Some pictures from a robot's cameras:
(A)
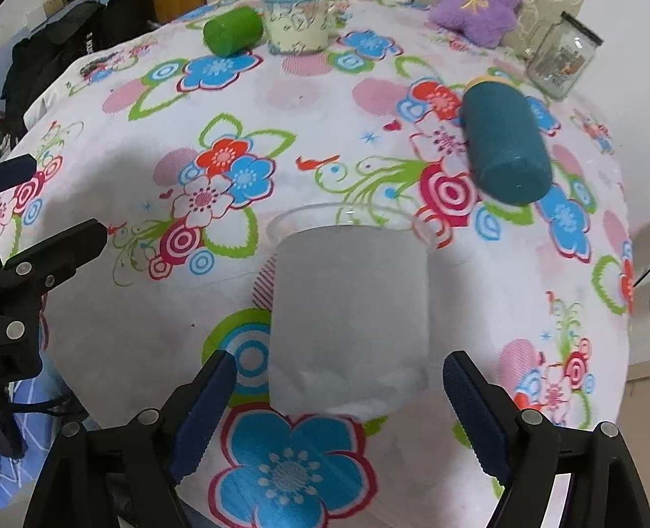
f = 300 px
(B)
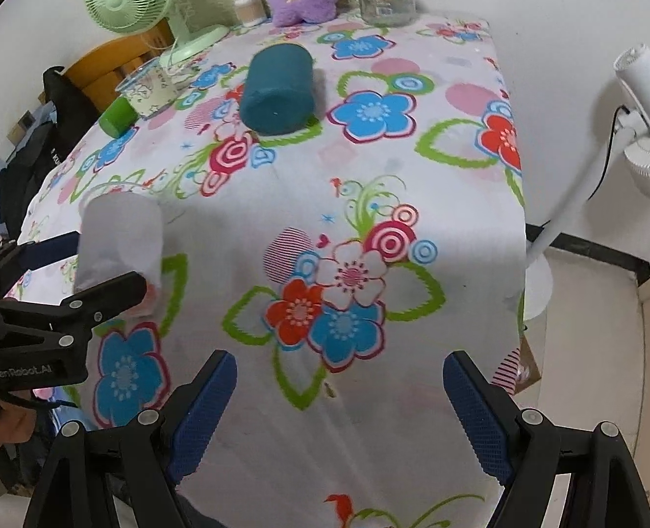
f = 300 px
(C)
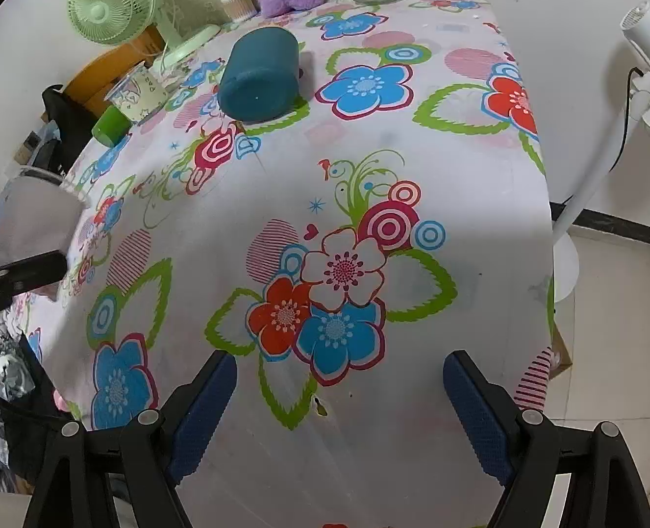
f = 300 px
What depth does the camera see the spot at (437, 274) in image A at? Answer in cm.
About 17.5 centimetres.
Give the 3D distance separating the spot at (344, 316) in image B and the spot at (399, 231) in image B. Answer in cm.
About 6.3 centimetres.
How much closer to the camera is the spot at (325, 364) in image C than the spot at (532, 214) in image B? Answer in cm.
62.8 centimetres.
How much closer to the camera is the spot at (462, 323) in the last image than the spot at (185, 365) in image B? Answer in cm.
5.0 centimetres.
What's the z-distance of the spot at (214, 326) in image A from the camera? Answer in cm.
About 15.5 centimetres.
